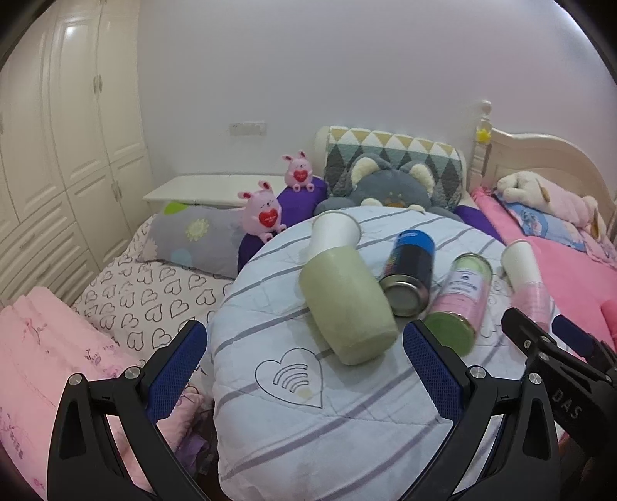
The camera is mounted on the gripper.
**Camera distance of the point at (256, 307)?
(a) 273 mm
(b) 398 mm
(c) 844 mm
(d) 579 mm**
a

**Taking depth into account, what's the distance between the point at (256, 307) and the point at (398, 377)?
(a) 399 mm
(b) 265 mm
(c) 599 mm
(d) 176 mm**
d

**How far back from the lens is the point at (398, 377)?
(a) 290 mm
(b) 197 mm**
b

